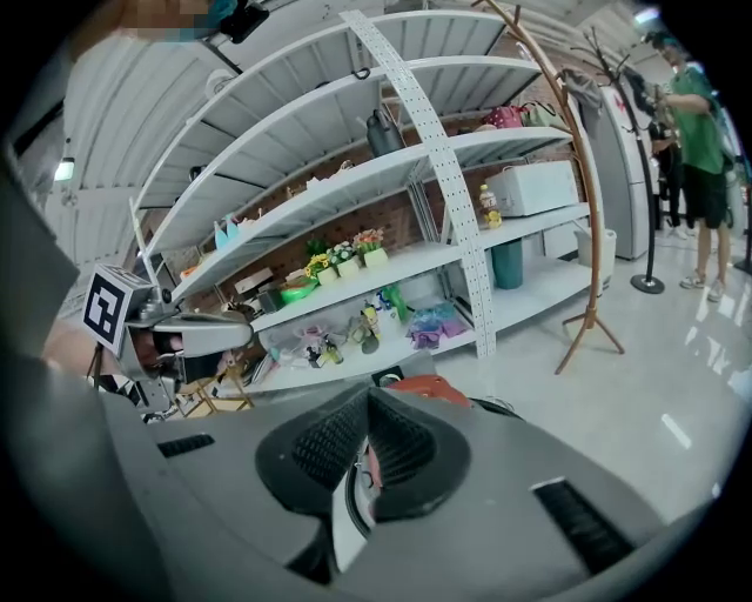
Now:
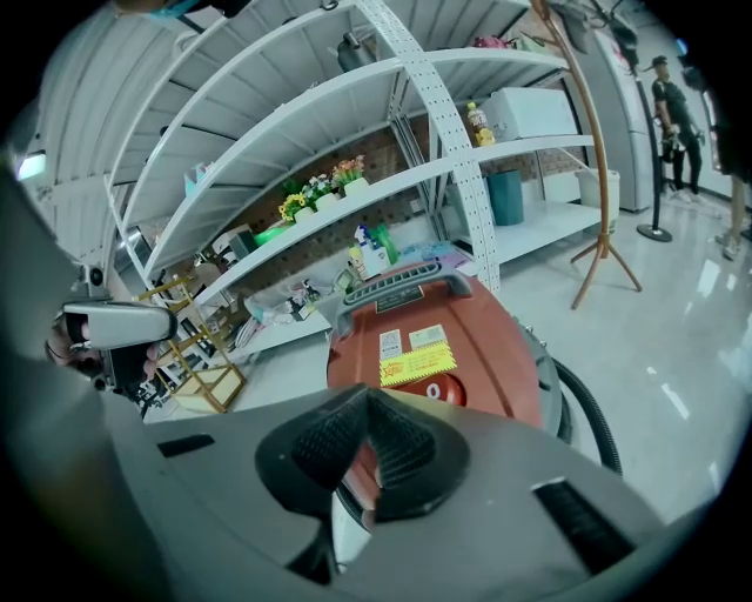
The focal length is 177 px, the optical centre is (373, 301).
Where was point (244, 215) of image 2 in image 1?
[266, 259]
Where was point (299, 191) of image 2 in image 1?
[322, 251]
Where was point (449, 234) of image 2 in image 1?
[453, 290]
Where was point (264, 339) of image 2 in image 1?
[281, 379]
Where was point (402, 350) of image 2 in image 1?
hidden
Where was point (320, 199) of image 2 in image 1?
[342, 264]
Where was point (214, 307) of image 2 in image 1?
hidden
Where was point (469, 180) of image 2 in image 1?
[475, 266]
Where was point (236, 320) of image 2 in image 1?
[252, 355]
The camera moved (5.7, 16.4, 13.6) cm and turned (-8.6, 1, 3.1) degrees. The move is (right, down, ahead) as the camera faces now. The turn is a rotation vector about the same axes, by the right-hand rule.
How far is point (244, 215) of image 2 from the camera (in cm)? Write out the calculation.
In image 1: (266, 259)
Lens distortion: too large to triangulate
Estimated depth ≈ 116.8 cm
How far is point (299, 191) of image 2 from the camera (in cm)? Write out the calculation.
In image 1: (322, 251)
Lens distortion: too large to triangulate
Estimated depth ≈ 88.3 cm
